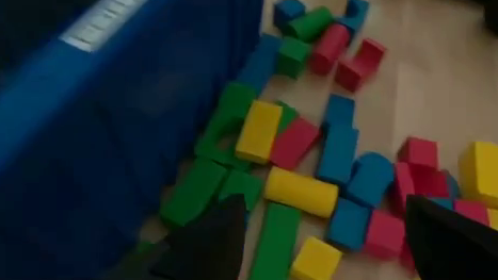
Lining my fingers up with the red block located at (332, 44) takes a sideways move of 1 in right.
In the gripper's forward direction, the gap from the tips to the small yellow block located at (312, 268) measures 5 in.
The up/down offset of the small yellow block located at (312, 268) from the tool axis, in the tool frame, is 5 in down.
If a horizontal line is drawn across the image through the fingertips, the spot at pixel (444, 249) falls below it.
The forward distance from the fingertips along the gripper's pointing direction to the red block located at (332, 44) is 13 in.
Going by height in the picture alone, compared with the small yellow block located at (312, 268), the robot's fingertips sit higher.
